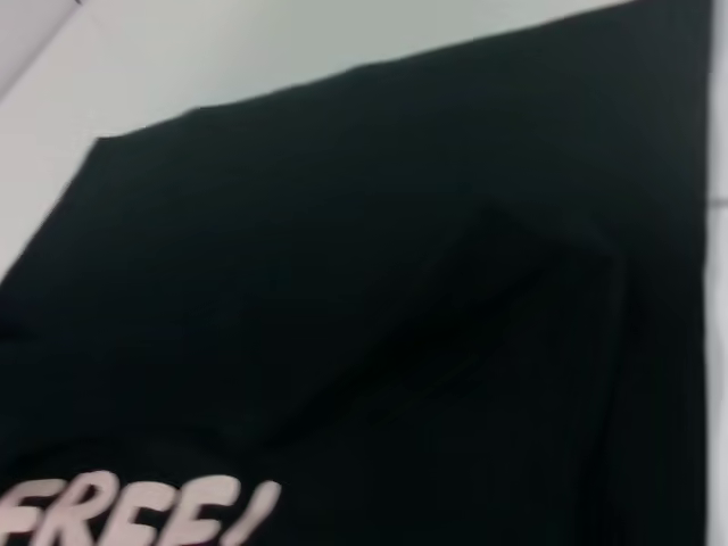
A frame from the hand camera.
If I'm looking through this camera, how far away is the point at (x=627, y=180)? I'd estimate 33.7 cm.
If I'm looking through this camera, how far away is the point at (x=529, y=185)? I'd estimate 36.3 cm.
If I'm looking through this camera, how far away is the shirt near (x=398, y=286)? I'd estimate 35.8 cm.
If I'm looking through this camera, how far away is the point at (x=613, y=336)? I'd estimate 28.6 cm.
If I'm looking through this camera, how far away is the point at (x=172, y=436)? I'd estimate 36.2 cm.
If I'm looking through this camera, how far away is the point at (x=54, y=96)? I'd estimate 81.4 cm.
